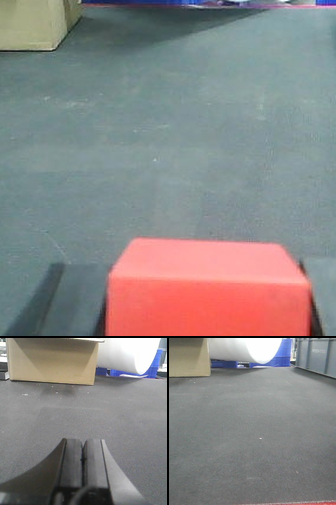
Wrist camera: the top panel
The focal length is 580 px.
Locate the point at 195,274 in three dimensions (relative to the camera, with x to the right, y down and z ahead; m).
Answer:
(0.004, 0.017, 0.091)

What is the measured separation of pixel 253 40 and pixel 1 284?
0.735 meters

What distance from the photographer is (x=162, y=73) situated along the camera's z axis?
3.210ft

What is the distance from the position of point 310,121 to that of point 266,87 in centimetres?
13.6

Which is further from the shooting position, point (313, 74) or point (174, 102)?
point (313, 74)

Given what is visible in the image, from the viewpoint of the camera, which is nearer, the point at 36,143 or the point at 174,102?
the point at 36,143

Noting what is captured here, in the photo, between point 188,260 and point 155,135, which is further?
point 155,135

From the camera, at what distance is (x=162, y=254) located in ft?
0.330

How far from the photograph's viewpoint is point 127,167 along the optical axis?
0.705m

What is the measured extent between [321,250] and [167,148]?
267mm

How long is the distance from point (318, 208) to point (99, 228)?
9.02 inches

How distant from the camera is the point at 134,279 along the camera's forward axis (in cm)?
9.2

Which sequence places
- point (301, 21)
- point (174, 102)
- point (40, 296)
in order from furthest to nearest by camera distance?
point (301, 21) > point (174, 102) > point (40, 296)

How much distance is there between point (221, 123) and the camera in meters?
0.798

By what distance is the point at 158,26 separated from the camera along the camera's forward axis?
121.5cm

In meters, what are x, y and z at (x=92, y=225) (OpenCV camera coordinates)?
(-0.077, 0.058, 0.605)

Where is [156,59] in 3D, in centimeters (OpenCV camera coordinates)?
(-2.0, -19.6, 104.3)

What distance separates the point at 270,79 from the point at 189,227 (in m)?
0.422

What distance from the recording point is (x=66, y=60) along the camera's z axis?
106.3 centimetres

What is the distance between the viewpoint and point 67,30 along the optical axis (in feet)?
3.941

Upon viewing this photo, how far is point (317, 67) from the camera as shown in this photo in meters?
0.959

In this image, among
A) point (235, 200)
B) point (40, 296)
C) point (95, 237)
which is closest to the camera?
point (40, 296)

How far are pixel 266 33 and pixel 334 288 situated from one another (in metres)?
1.088
